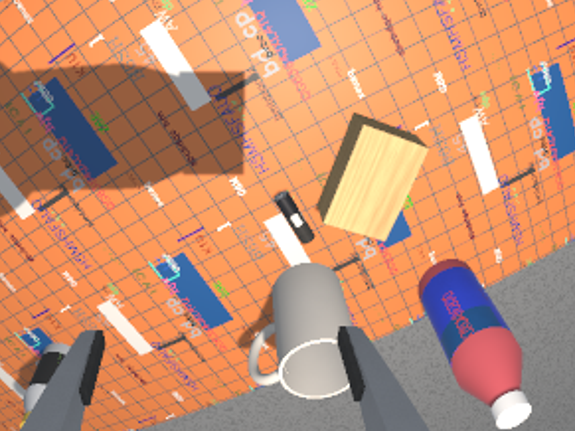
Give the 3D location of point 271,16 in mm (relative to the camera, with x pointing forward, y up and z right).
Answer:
(350, 151, -9)

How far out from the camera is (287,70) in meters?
0.370

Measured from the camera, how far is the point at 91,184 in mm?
398

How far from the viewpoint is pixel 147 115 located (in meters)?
0.376

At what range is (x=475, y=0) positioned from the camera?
1.161 ft

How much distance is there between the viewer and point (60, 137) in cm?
37.5

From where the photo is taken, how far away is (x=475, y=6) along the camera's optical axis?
356 millimetres

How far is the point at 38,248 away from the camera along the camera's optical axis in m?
0.422

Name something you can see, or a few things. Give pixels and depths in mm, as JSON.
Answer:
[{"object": "battery", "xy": [295, 216], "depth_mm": 414}, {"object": "bottle", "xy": [475, 341], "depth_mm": 368}, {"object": "mug", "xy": [303, 323], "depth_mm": 379}, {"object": "block", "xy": [370, 176], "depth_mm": 379}]

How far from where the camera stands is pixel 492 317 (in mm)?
385

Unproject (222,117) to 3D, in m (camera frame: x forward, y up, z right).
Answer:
(0.383, 0.079, -0.051)
